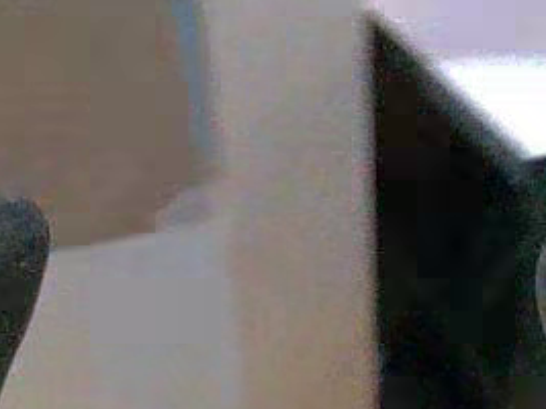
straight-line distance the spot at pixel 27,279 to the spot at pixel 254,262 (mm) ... 396
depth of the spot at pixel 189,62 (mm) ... 403
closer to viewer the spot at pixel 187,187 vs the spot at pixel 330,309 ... spot at pixel 187,187
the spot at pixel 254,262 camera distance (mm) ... 490
